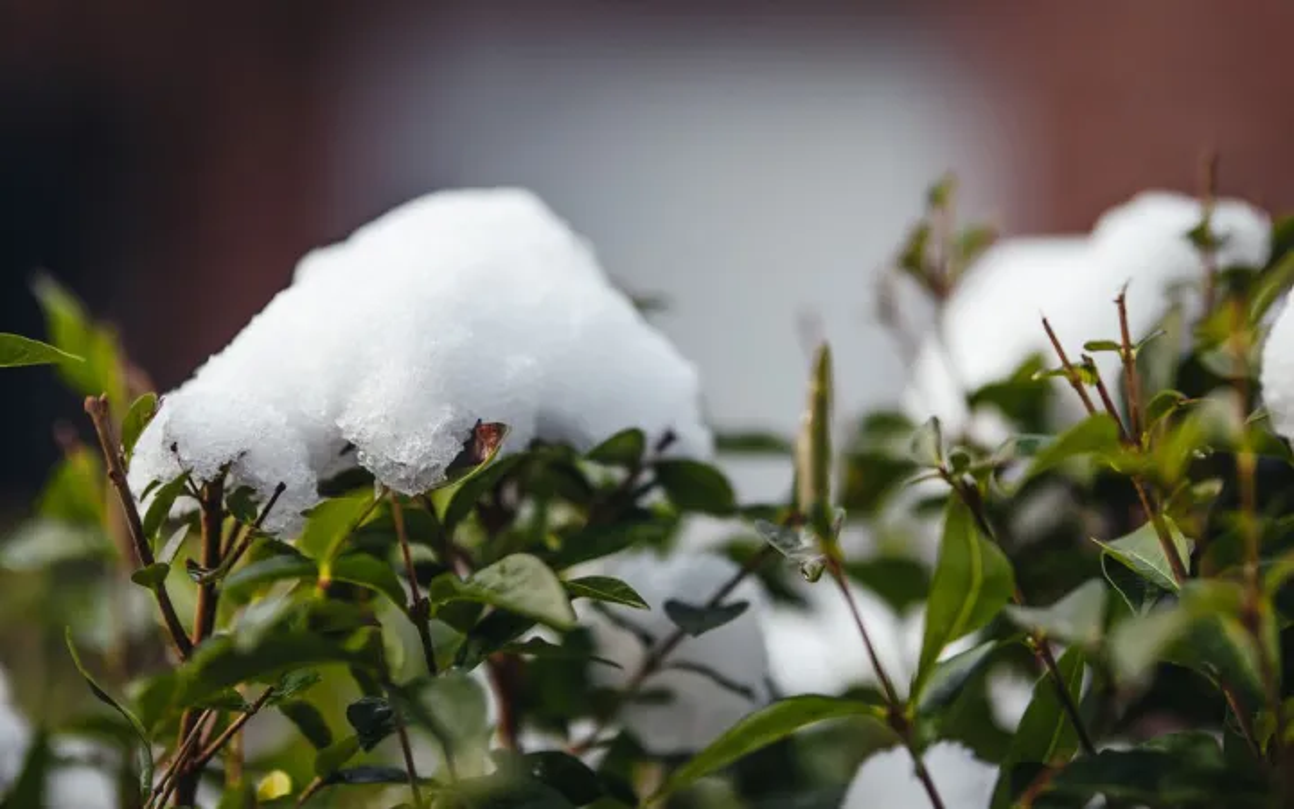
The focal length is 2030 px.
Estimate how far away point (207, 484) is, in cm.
41.5
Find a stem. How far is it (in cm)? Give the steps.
Position in the image: (1034, 639)
Opposite edges: (944, 470), (1095, 754)
Size in pixels = √((1095 − 944)² + (754 − 470)²) = 322 px
Actual size ≈ 6.4 cm
Depth = focal length × actual size / size in pixels = 2030 × 6.4 / 322 = 40.3 cm
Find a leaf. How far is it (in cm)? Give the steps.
Position in the image: (762, 734)
Opposite edges: (647, 800), (874, 705)
Size in pixels = √((874 − 647)² + (800 − 705)²) = 246 px
Actual size ≈ 4.8 cm
Depth = focal length × actual size / size in pixels = 2030 × 4.8 / 246 = 39.6 cm
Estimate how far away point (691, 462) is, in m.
0.486
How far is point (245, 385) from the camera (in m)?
0.434
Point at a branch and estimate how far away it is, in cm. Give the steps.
Position in the image: (135, 520)
Opposite edges: (90, 396), (184, 658)
Size in pixels = √((184 − 90)² + (658 − 396)²) = 278 px
Actual size ≈ 5.5 cm
Depth = focal length × actual size / size in pixels = 2030 × 5.5 / 278 = 40.2 cm
